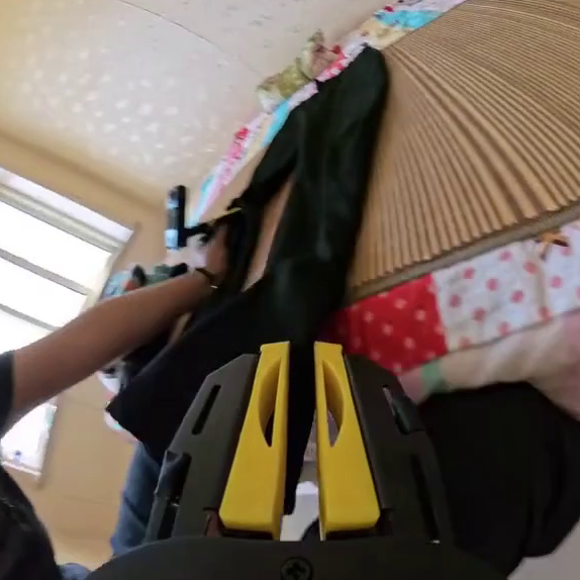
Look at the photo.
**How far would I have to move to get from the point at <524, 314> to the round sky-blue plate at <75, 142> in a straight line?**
No round sky-blue plate in view, so I can't say.

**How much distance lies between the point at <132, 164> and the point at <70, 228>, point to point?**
Roughly 72.6 cm in a straight line.

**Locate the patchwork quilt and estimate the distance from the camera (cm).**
<539, 284>, 16.5 cm

